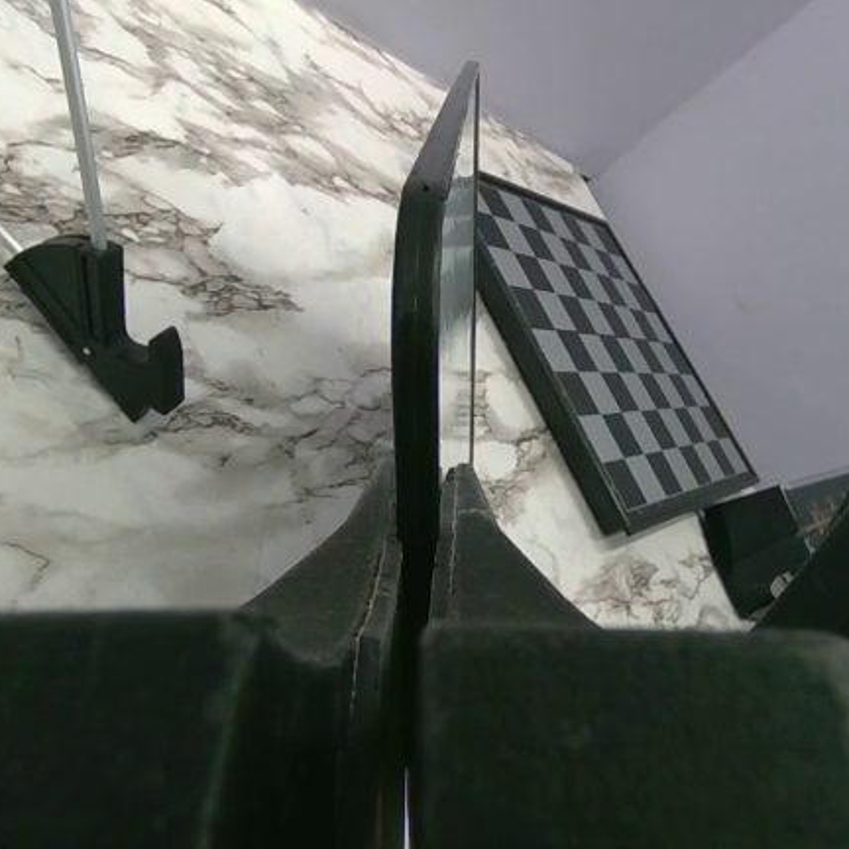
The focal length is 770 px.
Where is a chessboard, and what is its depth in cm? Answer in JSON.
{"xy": [651, 454], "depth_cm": 58.1}
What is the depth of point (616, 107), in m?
0.889
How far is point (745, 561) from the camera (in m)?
0.602
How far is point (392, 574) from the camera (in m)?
0.091
